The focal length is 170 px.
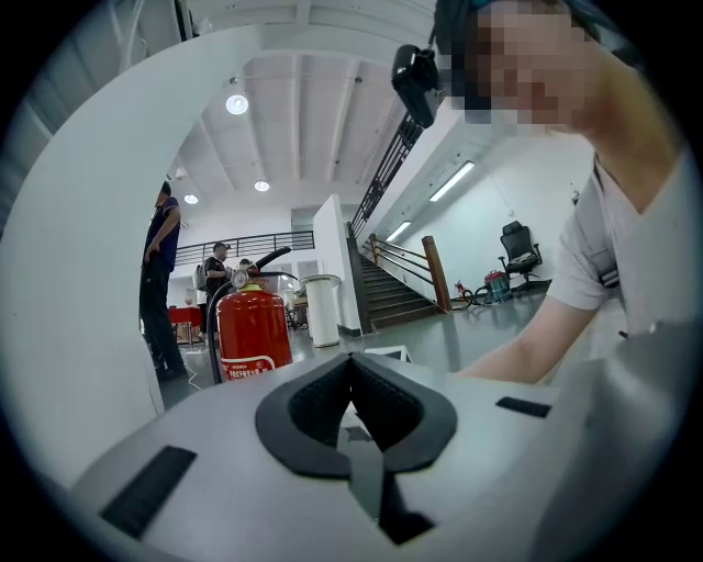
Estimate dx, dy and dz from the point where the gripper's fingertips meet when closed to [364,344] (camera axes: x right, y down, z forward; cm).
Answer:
(13.0, 57.4, 138.6)

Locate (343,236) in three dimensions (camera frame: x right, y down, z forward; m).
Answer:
(-0.083, -0.549, 2.151)

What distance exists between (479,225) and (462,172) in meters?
1.083

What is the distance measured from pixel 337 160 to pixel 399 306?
6.021m

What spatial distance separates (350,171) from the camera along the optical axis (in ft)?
21.942

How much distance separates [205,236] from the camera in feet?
17.645

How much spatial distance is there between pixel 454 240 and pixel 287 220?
598.9 centimetres

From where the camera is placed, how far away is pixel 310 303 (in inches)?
68.56

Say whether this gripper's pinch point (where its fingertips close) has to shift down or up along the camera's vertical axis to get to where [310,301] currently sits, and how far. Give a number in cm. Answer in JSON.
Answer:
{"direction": "down", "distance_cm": 19.9}

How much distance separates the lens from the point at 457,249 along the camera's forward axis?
3337 mm

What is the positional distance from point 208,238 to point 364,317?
7091 mm

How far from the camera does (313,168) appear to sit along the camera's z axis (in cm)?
619.9

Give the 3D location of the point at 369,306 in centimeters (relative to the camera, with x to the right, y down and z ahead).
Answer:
(31.7, 45.9, 258.1)

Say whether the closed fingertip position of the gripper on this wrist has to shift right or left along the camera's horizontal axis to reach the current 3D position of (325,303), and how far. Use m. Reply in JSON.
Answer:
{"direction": "left", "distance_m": 0.262}

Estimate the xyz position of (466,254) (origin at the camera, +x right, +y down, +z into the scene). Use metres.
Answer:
(2.522, -0.515, 3.130)

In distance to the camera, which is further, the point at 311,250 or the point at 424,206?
the point at 311,250

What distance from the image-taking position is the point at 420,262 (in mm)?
4580

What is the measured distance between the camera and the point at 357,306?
2.034m

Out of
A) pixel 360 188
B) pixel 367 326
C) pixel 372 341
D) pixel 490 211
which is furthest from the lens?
pixel 360 188

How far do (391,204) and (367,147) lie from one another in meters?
4.045

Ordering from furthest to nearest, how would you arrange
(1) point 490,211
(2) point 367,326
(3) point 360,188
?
(3) point 360,188
(1) point 490,211
(2) point 367,326

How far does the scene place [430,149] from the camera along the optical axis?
2012mm

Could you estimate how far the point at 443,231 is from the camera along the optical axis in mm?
3648

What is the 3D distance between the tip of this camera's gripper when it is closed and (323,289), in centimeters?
166.8

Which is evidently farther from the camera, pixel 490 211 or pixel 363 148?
pixel 363 148

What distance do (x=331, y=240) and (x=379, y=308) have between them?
1.318m

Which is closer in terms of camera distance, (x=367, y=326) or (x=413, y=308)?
(x=367, y=326)
